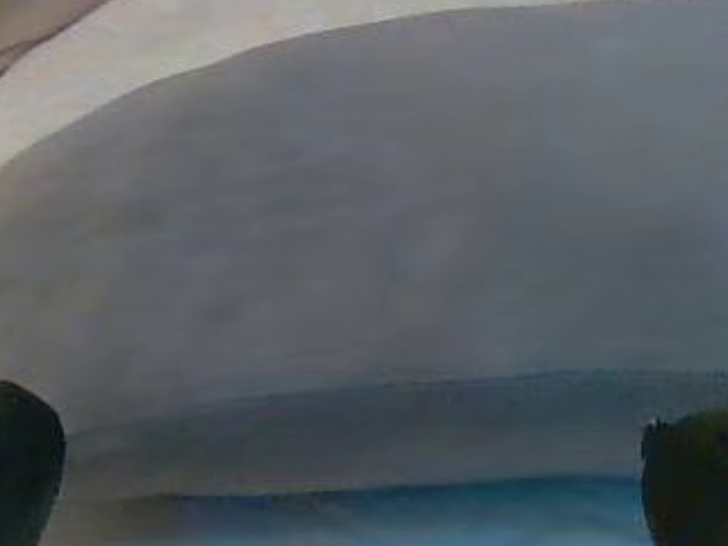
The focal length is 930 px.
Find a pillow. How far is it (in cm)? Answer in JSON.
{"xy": [453, 244], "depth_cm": 27.1}
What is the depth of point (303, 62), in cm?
32.5
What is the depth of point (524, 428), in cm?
28.0
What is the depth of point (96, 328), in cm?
29.3
